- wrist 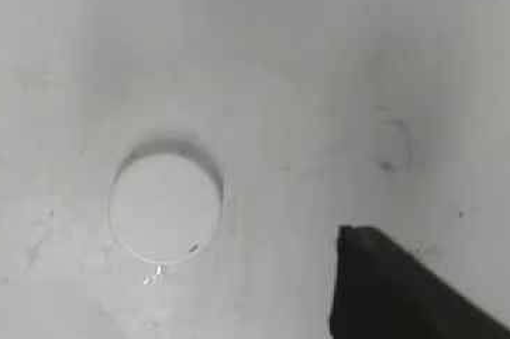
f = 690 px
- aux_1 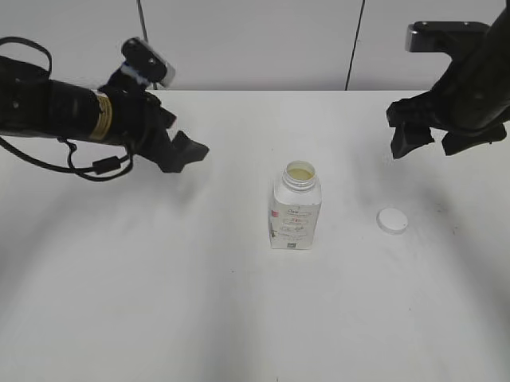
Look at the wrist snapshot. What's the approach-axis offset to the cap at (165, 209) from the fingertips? 10.2cm
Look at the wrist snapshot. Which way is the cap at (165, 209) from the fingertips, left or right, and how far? 0.3cm right
